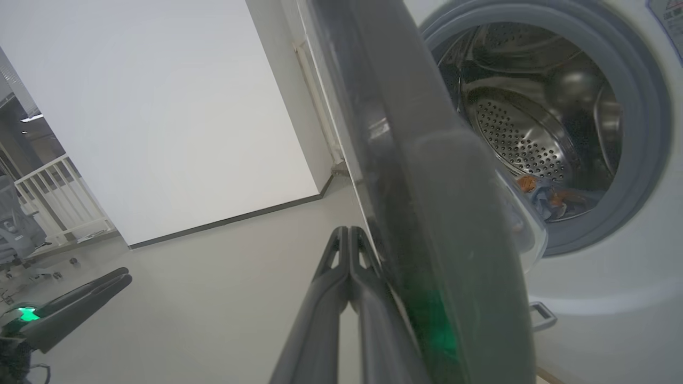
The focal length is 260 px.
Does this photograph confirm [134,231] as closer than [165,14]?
No

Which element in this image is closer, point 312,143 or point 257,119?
point 257,119

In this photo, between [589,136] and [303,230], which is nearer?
[589,136]

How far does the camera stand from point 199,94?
1778 millimetres

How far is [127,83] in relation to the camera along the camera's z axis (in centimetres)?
177.7

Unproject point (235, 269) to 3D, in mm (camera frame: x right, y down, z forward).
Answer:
(-546, 304, 1380)

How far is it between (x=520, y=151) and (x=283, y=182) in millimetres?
1627

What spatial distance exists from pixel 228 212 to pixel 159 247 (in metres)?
0.673

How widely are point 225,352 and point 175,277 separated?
0.895 m

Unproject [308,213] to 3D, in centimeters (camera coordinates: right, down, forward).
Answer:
(-21.8, 0.9, 184.4)

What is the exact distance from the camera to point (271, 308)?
96.8cm

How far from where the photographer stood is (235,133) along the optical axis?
6.161ft

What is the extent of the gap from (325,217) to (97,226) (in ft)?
10.626

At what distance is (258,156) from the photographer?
193.7 centimetres

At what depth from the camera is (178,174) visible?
2.046 meters

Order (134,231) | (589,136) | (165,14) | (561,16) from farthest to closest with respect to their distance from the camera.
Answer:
(134,231)
(165,14)
(589,136)
(561,16)

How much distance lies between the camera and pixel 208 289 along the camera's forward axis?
1.257 metres

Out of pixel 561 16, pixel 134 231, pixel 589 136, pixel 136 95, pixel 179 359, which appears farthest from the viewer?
pixel 134 231

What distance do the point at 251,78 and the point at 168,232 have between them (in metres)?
1.512

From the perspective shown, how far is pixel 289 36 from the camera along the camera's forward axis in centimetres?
204.6

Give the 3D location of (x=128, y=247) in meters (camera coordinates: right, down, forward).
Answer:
(-2.021, 0.349, 2.474)

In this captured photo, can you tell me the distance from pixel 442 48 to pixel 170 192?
233.6 cm

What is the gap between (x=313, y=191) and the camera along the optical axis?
2.021 metres
